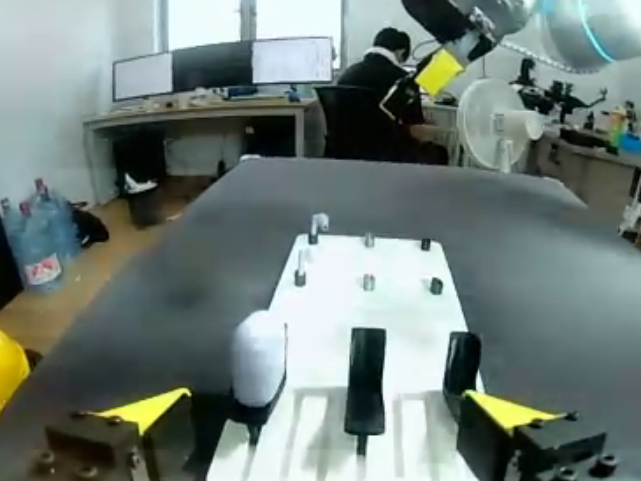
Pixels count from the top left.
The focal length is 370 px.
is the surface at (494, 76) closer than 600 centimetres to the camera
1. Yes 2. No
1
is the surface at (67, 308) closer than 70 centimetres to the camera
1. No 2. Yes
1
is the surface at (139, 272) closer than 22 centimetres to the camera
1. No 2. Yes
1
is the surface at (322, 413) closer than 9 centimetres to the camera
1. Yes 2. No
2
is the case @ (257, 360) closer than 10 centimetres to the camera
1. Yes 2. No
2
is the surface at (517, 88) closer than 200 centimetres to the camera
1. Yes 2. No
1
